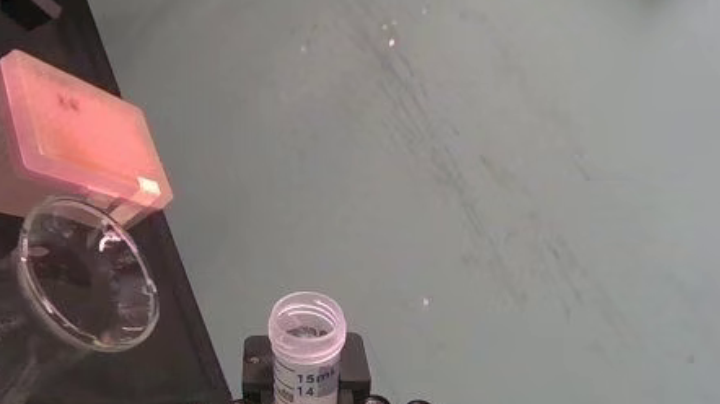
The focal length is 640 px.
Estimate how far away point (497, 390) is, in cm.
68.1
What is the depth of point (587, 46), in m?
0.72
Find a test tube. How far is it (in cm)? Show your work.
Position in the image: (307, 377)
Opposite edges: (274, 388), (338, 388)
Apparent size = 338 - 274 = 64 px
Physical size ~ 1.4 cm
Depth = focal length * physical size / apparent size = 640 * 1.4 / 64 = 14.0 cm
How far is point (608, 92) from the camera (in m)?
0.70
